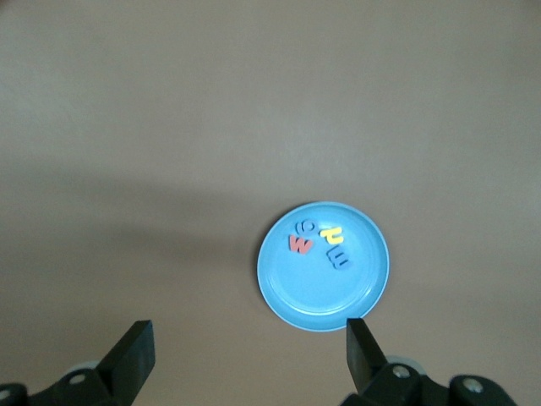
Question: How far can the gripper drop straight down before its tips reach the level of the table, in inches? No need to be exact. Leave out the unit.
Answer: 13

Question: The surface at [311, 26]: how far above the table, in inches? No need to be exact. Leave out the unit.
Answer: 0

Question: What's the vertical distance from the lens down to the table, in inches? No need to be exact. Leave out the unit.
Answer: 19

